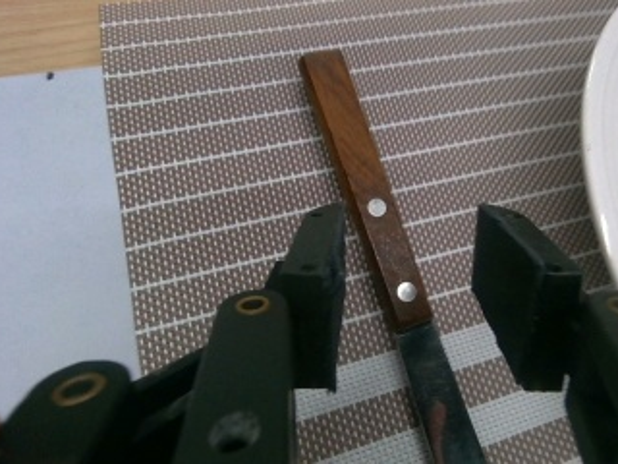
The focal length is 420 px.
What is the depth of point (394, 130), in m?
0.155
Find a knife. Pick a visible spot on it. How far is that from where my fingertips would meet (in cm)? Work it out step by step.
Where the fingertips would meet: pixel (406, 239), depth: about 11.2 cm
Knife: pixel (452, 439), depth: about 11.8 cm
Forward = object depth - fingertip depth = 11.8 - 11.2 = 0.6 cm
Right of the fingertips: about 1.4 cm
Down from the fingertips: about 5.6 cm
Straight-line distance = sqrt(forward^2 + right^2 + down^2) = sqrt(0.6^2 + 1.4^2 + 5.6^2) = 5.8 cm
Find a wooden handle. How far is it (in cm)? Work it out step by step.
Location: (325, 72)
Edges: (318, 52), (414, 326)
Apparent size = sqrt((414 - 318)^2 + (326 - 52)^2) = 290 px
True size: about 9.8 cm
Distance from the camera = focal length * true size / apparent size = 420 * 9.8 / 290 = 14.2 cm
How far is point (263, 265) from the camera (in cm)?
13.2
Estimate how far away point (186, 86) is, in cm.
14.9
